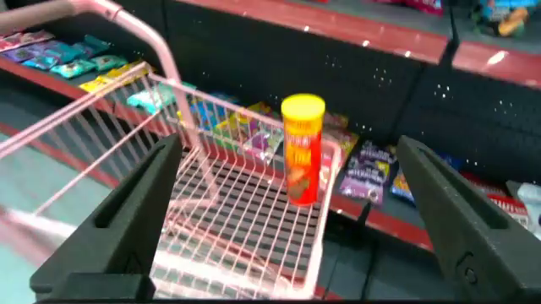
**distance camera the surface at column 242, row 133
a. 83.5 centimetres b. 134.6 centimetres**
a

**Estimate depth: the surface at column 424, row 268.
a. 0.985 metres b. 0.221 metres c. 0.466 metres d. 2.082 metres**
a

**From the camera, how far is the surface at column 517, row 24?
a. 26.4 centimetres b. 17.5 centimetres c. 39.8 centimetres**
c

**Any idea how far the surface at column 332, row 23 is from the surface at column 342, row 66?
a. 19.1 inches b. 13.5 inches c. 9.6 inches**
b

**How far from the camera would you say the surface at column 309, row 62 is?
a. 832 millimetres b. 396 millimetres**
a

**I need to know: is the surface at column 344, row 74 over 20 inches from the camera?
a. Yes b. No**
a

